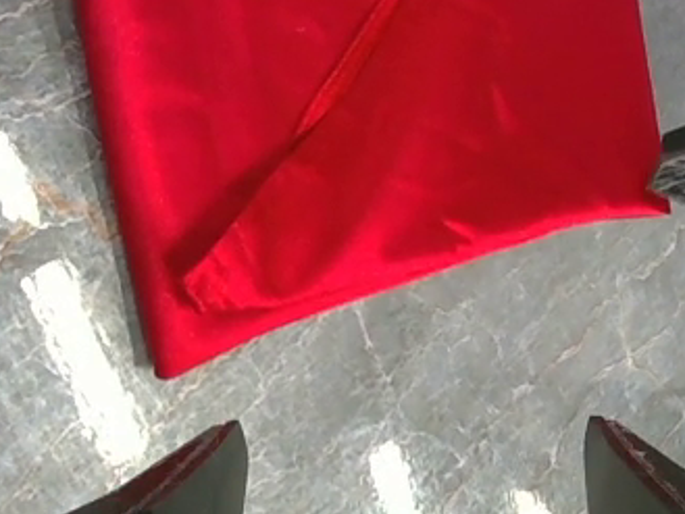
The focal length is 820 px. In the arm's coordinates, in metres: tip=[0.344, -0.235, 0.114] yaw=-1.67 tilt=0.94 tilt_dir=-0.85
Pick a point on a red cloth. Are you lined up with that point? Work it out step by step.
Red cloth: at (371, 75)
Going straight down, the gripper lands at: (167, 343)
Error right in the image ≈ 0.073 m
Error up in the image ≈ 0.071 m
Image right, in the arm's axes = (cos(yaw), sin(yaw)) = (cos(-1.67), sin(-1.67)) = (-0.099, -0.995)
Image up, in the arm's axes = (-sin(yaw), cos(yaw)) = (0.995, -0.099)
Move = error right × image right + error up × image up = 0.073 × (-0.099, -0.995) + 0.071 × (0.995, -0.099) = (0.063, -0.080) m
Goal = tip + move = (0.344, -0.235) + (0.063, -0.080) = (0.407, -0.315) m
Distance to move = √(0.063² + (-0.080)²) = 0.102 m
Lined up (within 0.02 m)? 0.102 ≥ 0.02, so no
